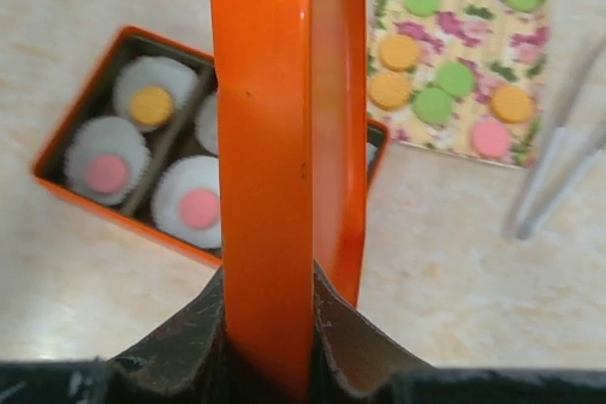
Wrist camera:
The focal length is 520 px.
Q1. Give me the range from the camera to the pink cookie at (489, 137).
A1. about 59.0 centimetres

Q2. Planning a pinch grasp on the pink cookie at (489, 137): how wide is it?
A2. about 4.3 centimetres

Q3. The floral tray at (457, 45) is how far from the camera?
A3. about 63.4 centimetres

